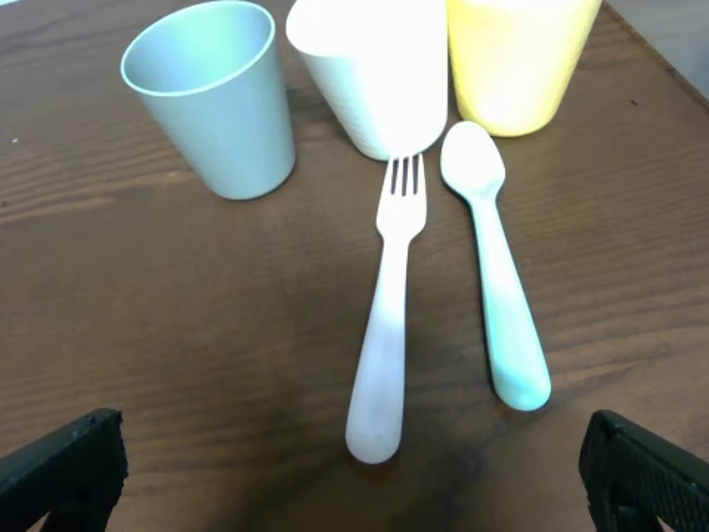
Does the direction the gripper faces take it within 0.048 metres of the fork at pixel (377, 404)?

no

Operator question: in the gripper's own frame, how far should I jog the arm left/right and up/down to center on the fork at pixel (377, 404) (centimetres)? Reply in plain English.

To center the fork at pixel (377, 404) on the tool axis, the gripper moves 1.3 centimetres to the right and 6.2 centimetres down.

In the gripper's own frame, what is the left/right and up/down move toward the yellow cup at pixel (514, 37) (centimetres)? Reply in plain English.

Aligning the claw with the yellow cup at pixel (514, 37) in the gripper frame takes 7.7 centimetres to the right and 7.0 centimetres up.

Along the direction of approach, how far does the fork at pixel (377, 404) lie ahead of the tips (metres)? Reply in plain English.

The axial distance from the jaws to the fork at pixel (377, 404) is 0.078 metres.

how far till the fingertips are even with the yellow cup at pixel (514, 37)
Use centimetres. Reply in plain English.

Ignoring sideways offset, the yellow cup at pixel (514, 37) is ahead of the fingertips along the tool axis by 17.1 centimetres.

